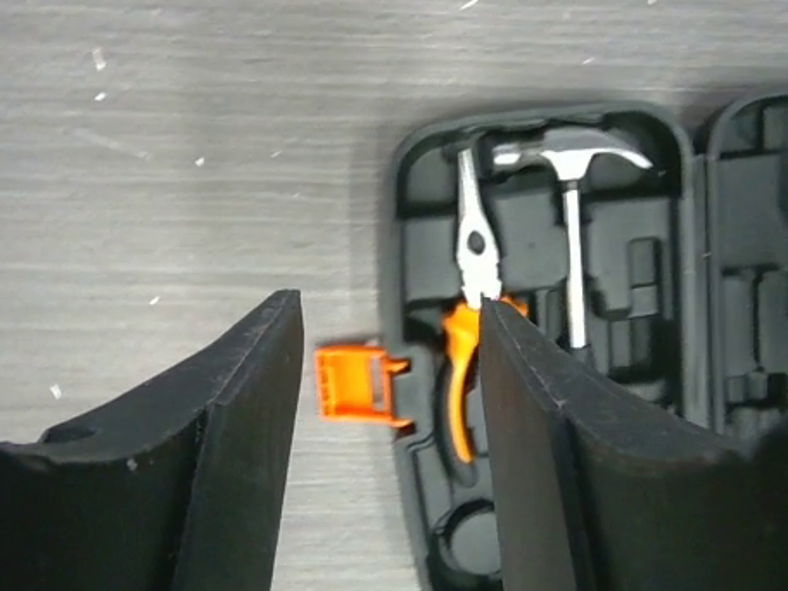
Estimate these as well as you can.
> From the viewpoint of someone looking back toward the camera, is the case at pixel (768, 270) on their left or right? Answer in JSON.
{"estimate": "left"}
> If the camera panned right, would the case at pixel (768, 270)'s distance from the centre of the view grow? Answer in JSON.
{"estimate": "no"}
